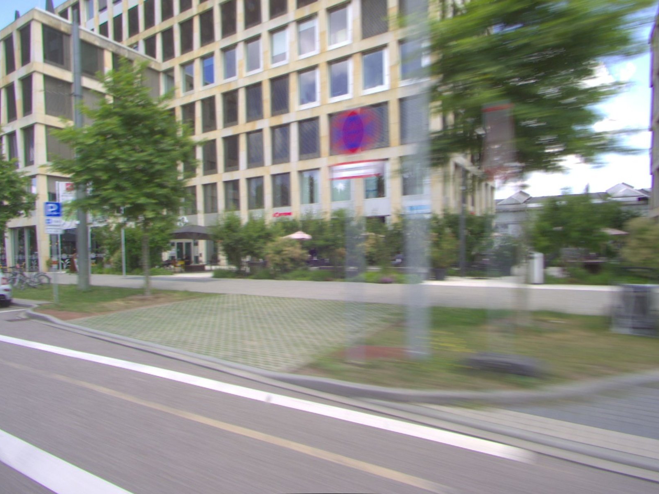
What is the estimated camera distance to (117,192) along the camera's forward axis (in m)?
12.2

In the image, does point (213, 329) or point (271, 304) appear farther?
point (271, 304)

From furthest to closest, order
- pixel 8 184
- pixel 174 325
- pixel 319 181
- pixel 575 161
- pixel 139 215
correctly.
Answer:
pixel 319 181 > pixel 8 184 > pixel 139 215 > pixel 174 325 > pixel 575 161

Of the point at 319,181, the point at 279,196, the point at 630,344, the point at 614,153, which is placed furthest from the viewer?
the point at 279,196

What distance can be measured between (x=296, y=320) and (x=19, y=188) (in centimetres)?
2020

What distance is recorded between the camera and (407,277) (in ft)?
53.6

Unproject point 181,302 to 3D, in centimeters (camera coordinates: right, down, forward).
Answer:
(-454, 163, 1232)

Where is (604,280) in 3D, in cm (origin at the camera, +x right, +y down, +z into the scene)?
(975, 115, 1437)

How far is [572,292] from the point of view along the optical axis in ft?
40.7

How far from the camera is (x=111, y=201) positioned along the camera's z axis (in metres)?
12.5

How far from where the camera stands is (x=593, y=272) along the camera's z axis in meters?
17.1

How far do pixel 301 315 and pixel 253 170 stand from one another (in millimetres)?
25994

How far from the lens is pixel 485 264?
21.7 metres

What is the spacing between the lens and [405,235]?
2221 cm

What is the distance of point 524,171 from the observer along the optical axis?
7822 mm

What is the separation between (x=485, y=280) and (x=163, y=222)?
13221 mm

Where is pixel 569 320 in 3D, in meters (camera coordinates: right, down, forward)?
(5.02, 1.48, 8.47)

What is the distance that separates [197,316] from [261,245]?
10.0 m

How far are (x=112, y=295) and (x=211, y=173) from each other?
2336cm

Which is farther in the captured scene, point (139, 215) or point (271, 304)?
point (139, 215)

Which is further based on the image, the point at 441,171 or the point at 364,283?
the point at 364,283

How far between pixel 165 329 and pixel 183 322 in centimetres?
63

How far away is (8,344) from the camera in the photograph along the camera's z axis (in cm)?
709
